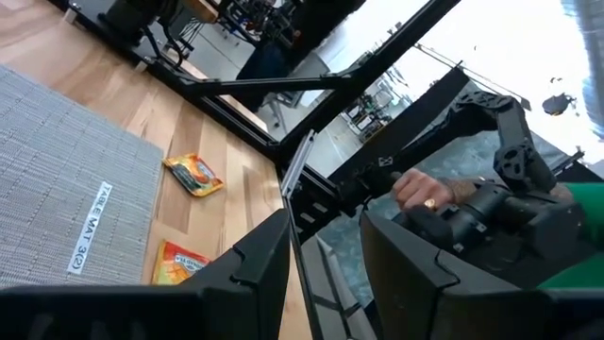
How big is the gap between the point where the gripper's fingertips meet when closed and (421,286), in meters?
0.047

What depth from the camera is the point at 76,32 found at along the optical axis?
1.408 ft

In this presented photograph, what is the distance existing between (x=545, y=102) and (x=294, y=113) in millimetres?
2585

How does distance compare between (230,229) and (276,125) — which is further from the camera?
(276,125)

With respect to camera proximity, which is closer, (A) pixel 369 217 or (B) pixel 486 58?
(A) pixel 369 217

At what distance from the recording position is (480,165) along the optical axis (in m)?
2.055

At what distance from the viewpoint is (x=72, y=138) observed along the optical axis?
298 mm

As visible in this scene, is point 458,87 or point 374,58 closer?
point 374,58

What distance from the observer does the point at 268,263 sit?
67 mm

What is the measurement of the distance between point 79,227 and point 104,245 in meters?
0.023

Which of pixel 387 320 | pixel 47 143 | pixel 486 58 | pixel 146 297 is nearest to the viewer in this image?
pixel 146 297

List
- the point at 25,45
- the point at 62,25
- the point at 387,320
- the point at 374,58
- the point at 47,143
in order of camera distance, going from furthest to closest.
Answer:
the point at 374,58 > the point at 62,25 > the point at 25,45 > the point at 47,143 > the point at 387,320

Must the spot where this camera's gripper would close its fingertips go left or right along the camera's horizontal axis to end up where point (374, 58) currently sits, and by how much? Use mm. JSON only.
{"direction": "right", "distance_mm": 123}

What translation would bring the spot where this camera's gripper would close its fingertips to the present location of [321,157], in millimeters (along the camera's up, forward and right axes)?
(213, 3710, 203)

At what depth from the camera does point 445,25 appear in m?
3.577

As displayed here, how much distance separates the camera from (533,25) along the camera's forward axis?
2.860m

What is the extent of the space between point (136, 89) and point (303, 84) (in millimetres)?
283

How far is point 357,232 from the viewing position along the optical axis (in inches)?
103.44

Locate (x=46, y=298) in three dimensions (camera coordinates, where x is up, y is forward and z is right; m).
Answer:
(-0.014, 0.034, -0.029)

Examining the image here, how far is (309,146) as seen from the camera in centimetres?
63.4

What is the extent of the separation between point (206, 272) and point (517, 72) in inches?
155.62

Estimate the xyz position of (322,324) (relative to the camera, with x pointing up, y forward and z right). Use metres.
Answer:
(-0.201, 0.404, 0.024)

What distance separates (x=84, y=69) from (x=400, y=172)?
642mm

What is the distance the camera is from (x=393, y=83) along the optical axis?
13.152 feet

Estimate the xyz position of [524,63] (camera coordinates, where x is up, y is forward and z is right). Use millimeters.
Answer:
(1124, 3117, 2270)

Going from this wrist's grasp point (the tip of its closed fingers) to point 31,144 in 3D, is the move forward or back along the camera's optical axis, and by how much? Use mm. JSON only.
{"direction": "forward", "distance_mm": 151}

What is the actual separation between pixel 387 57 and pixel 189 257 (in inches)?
19.52
